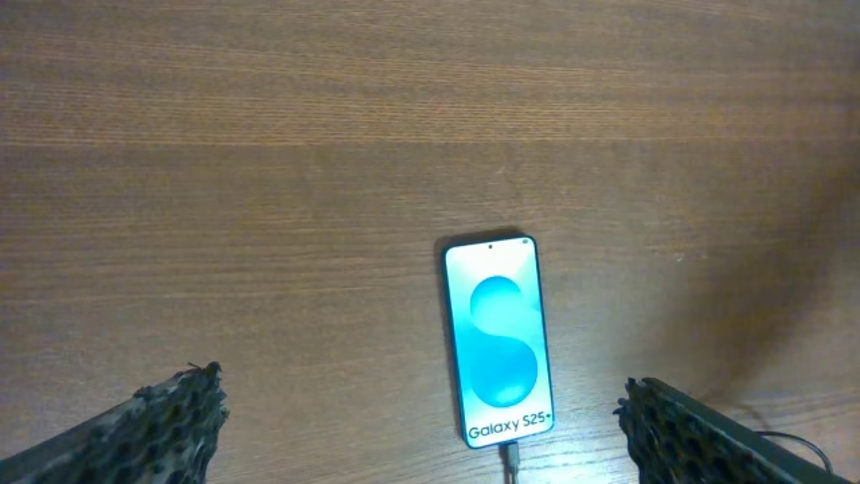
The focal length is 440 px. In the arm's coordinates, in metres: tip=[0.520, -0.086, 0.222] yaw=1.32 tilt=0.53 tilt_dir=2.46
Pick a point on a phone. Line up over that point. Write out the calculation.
Phone: pixel (491, 269)
Where the gripper would land: (354, 295)
Error right in the picture ≈ 0.102 m
Error up in the picture ≈ 0.019 m
Picture right, in the arm's axes = (cos(yaw), sin(yaw)) = (cos(1.32), sin(1.32)) = (0.248, 0.969)
Picture up, in the arm's axes = (-sin(yaw), cos(yaw)) = (-0.969, 0.248)
Move = error right · picture right + error up · picture up = 0.102 · (0.248, 0.969) + 0.019 · (-0.969, 0.248) = (0.007, 0.104) m
Target = tip + move = (0.520, -0.086) + (0.007, 0.104) = (0.527, 0.018) m
Length of the move = √(0.007² + 0.104²) = 0.104 m
Lined up before the move (within 0.02 m)? 0.104 ≥ 0.02, so no
